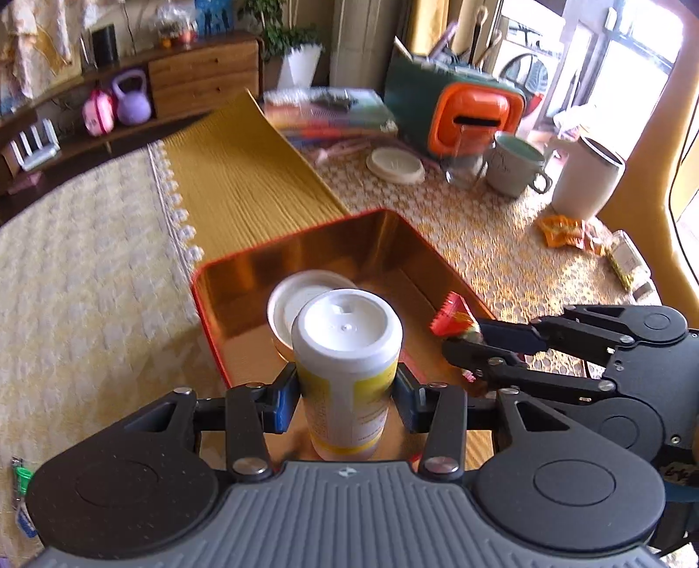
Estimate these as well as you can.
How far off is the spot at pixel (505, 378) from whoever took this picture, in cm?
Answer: 14.0 centimeters or so.
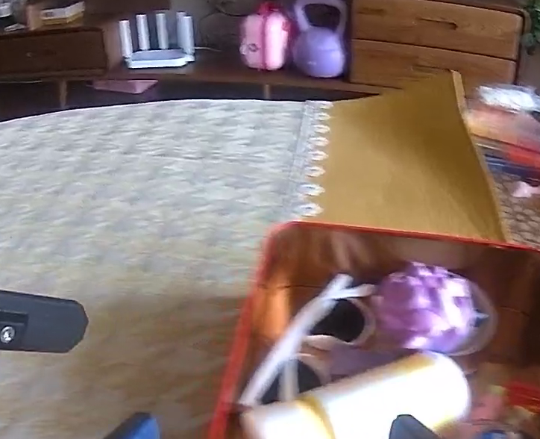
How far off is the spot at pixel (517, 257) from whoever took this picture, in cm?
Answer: 33.1 centimeters or so.
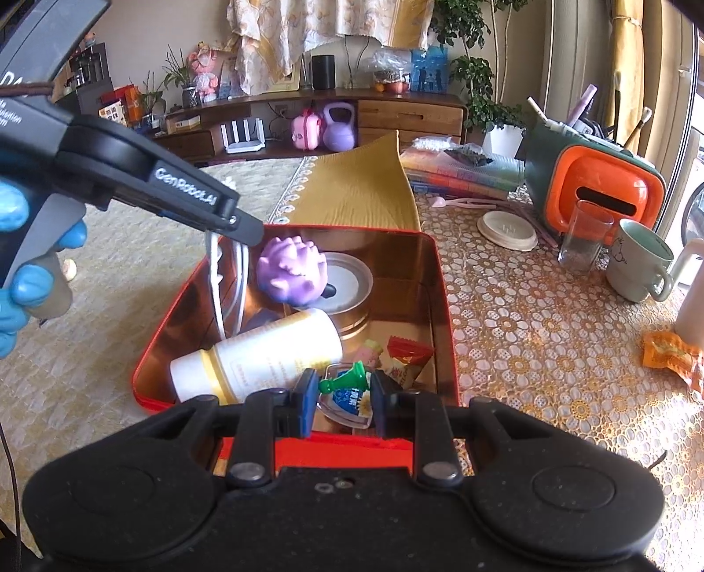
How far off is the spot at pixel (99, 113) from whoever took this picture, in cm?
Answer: 153.0 centimeters or so.
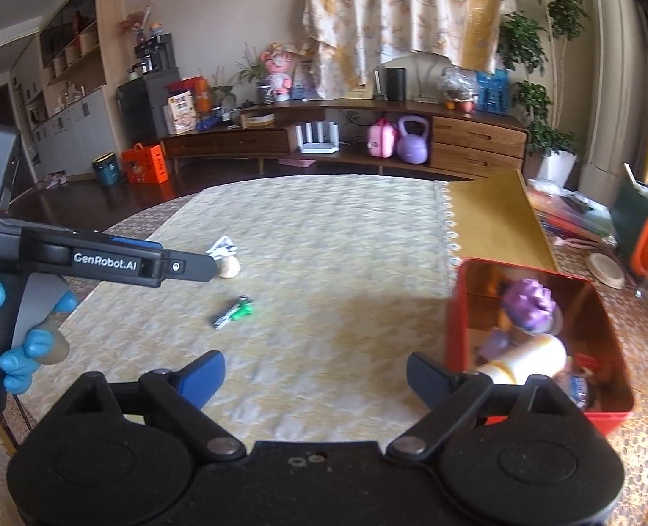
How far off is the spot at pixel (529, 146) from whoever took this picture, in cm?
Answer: 127.5 centimeters or so.
